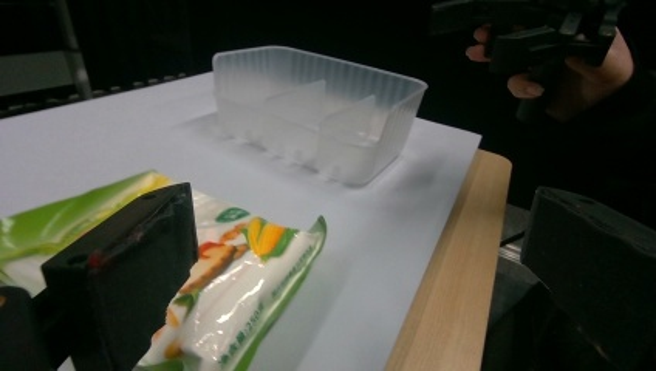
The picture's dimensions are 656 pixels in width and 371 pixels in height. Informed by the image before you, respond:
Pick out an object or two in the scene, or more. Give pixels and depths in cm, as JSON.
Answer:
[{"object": "bag", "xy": [232, 286], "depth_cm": 17.5}]

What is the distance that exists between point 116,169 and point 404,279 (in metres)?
0.30

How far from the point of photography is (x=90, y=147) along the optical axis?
364 mm

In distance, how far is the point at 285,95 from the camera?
15.66 inches

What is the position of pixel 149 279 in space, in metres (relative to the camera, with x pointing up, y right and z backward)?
(-0.018, -0.034, -0.064)

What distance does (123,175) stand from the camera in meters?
0.33

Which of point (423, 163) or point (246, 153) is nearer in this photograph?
point (246, 153)

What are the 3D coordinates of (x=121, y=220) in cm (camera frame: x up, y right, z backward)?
(-0.7, -3.9, -6.3)

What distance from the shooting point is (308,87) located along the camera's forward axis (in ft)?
1.41

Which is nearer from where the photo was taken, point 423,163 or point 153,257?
point 153,257

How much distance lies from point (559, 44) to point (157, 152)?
38.0 centimetres

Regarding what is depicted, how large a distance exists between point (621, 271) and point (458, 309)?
0.682 feet

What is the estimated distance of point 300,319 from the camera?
21.7 cm

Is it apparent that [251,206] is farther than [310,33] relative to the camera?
No

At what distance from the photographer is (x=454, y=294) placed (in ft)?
0.86

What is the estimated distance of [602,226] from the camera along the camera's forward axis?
66 mm

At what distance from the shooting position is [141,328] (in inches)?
2.42

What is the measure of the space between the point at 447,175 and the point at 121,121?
41.5 centimetres
